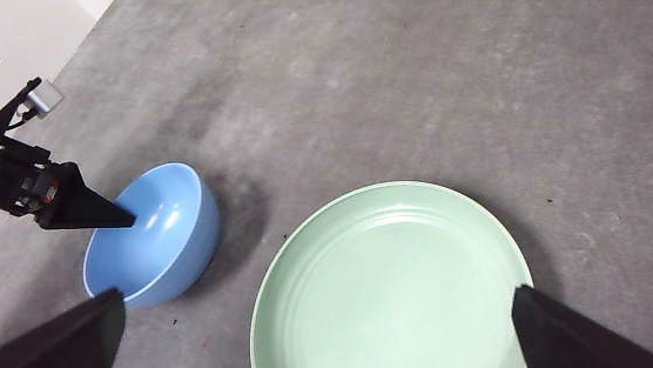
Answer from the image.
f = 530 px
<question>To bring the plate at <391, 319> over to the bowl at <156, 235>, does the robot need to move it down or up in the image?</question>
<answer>Up.</answer>
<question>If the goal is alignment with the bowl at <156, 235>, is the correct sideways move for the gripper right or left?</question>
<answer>Left.</answer>
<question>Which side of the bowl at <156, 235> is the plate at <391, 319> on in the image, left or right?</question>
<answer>Right.</answer>
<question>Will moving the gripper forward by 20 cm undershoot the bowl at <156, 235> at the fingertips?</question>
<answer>Yes.</answer>
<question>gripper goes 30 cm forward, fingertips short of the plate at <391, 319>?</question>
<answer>No.</answer>
